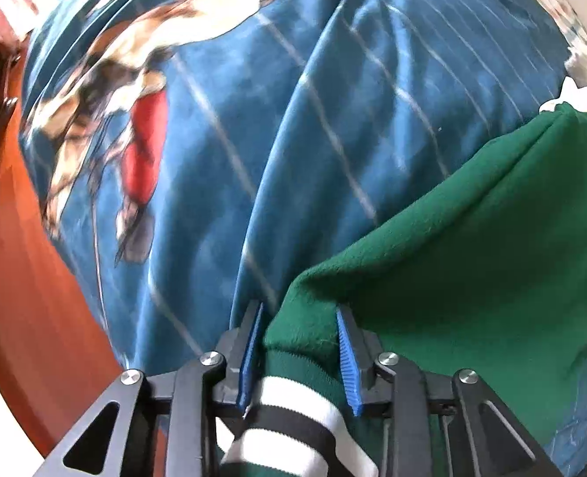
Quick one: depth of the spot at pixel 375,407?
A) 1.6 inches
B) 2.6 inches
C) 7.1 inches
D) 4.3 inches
B
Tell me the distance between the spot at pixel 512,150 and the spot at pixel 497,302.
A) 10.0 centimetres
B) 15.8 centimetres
A
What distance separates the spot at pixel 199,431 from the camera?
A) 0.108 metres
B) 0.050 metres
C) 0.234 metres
B
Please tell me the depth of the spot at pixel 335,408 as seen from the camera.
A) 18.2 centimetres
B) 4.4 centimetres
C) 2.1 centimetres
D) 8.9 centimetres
D
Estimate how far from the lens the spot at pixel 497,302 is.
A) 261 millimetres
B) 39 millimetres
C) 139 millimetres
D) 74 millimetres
C
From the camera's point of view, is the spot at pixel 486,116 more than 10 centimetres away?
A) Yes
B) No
A
